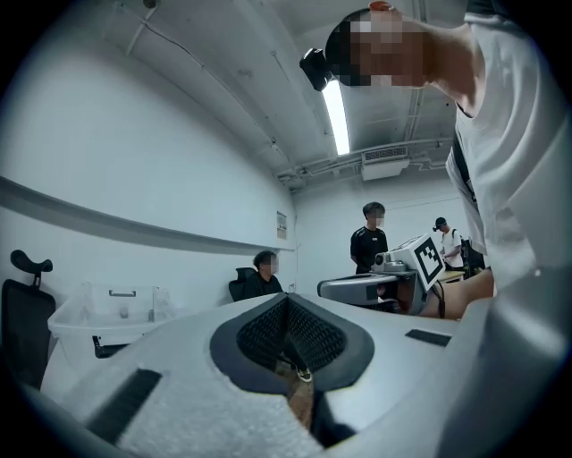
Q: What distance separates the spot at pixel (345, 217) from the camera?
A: That's 271.0 cm.
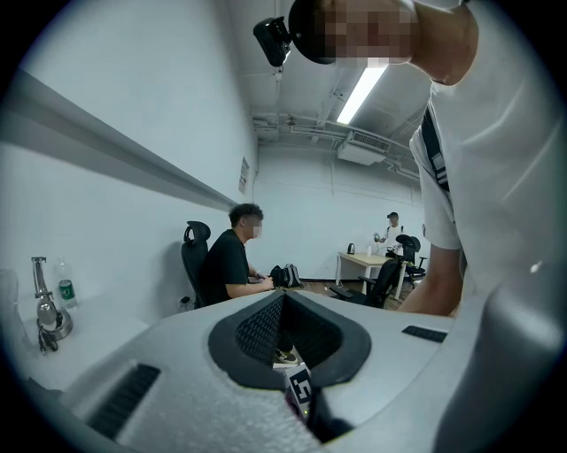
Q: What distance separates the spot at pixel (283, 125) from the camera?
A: That's 202.0 cm.
